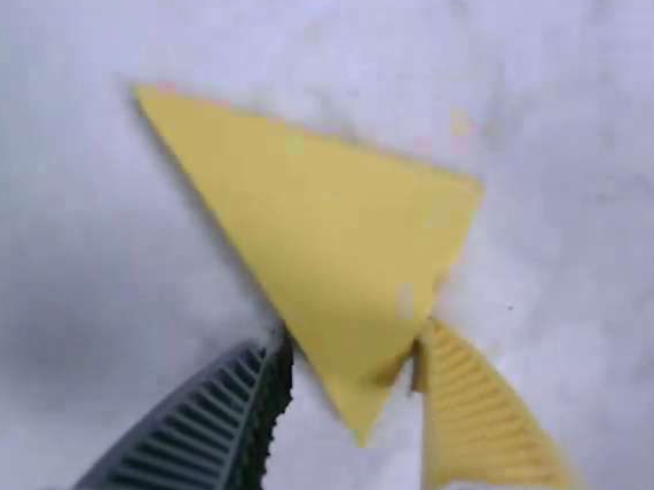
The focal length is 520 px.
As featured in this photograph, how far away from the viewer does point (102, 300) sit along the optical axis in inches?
5.05

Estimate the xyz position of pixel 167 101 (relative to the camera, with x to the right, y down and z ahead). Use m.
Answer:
(-0.033, -0.030, 0.108)

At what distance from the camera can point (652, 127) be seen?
11.3 cm

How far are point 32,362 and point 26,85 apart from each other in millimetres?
72

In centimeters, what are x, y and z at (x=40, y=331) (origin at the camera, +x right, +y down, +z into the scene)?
(-7.3, 2.2, 13.1)

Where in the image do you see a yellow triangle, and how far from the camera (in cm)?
[323,223], 11.9 cm

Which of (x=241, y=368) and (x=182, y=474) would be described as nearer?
(x=182, y=474)

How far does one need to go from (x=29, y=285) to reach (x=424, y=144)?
100mm

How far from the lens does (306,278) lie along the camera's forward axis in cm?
12.5

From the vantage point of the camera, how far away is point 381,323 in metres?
0.129

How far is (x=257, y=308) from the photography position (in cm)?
13.1

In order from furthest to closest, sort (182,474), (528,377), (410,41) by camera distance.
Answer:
(528,377) > (410,41) > (182,474)

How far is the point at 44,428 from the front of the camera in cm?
14.4

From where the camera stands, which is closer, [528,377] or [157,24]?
[157,24]

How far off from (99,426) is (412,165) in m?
0.111

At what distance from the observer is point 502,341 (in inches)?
5.35

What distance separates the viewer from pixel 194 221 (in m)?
0.121

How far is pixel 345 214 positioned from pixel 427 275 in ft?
0.083
